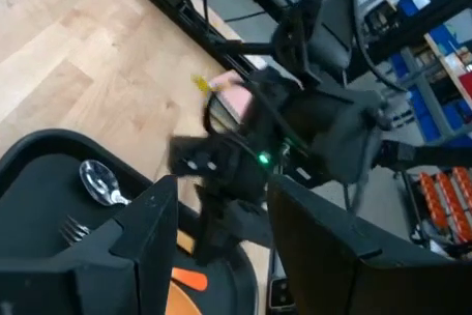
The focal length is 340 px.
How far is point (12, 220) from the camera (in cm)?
31.7
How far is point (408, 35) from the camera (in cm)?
62.9
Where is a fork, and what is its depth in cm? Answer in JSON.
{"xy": [74, 231], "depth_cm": 34.9}
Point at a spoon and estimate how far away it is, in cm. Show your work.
Location: (97, 176)
Edges: (87, 160), (113, 203)
Size in the image = sqrt((113 - 87)**2 + (203 - 160)**2) = 50 px
Real size ~ 5.9 cm
Depth = focal length * real size / size in the image = 340 * 5.9 / 50 = 40.1 cm
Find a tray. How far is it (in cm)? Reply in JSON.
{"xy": [2, 225], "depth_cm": 30.9}
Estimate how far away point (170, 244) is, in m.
0.087
